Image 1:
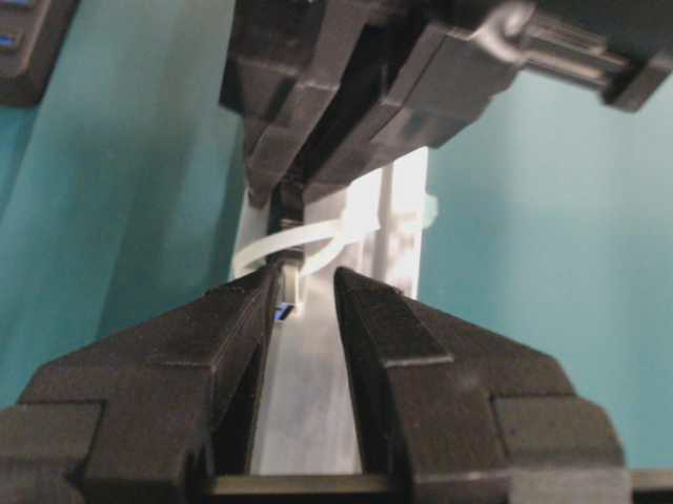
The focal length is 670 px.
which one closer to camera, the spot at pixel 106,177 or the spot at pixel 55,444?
The spot at pixel 55,444 is the nearer one.
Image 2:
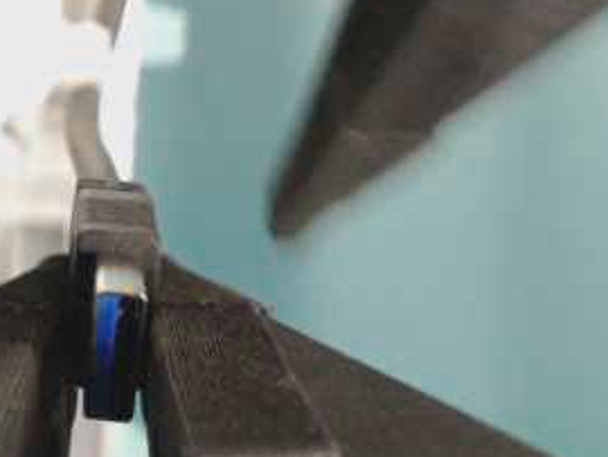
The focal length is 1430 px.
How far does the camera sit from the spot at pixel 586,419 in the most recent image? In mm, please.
Maybe 297 millimeters.
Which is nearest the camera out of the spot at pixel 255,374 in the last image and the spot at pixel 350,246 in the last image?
Should be the spot at pixel 255,374 in the last image.
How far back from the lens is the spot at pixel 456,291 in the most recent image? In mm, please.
301 millimeters.
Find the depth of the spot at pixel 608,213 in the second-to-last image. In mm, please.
Roughly 264 millimeters from the viewpoint.
